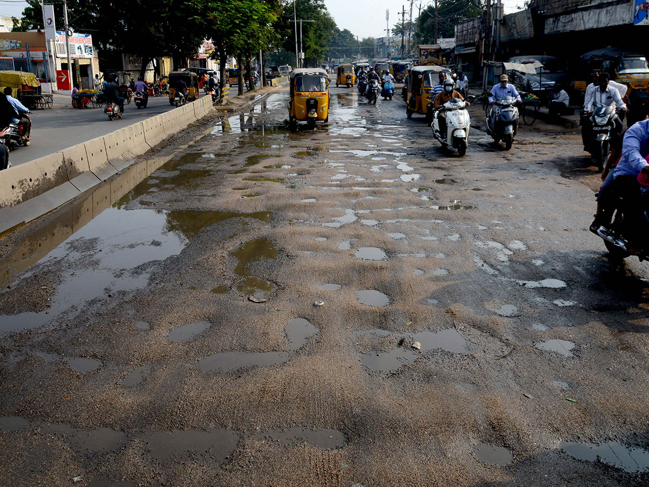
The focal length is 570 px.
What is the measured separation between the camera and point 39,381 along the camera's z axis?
3.98m

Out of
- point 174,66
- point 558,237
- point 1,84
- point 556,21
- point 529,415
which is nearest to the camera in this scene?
point 529,415

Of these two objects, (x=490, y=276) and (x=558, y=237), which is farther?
(x=558, y=237)

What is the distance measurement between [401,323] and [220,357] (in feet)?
5.11

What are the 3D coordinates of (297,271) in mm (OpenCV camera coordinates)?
(-290, 302, 6062)

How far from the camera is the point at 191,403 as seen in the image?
3697mm

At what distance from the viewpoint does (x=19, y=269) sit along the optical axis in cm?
636

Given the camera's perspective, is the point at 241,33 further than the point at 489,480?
Yes

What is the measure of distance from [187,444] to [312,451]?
728 millimetres

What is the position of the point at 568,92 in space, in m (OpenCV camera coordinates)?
(10.90, -6.76, 25.53)

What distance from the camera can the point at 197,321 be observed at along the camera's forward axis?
4930 mm

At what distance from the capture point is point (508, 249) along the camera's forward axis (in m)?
6.71

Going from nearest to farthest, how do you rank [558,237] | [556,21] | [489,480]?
[489,480] < [558,237] < [556,21]

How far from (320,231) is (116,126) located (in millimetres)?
14679

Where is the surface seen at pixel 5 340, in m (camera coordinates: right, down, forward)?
(-2.60, 0.79, 4.64)

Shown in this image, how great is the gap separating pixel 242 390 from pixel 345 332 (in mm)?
1154

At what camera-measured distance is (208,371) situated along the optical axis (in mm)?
4117

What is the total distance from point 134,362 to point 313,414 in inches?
59.4

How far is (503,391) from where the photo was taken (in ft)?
12.5

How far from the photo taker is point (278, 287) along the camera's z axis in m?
5.66

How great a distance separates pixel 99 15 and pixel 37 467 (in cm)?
5291

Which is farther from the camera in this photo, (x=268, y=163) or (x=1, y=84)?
(x=1, y=84)

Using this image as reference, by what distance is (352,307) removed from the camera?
17.0ft
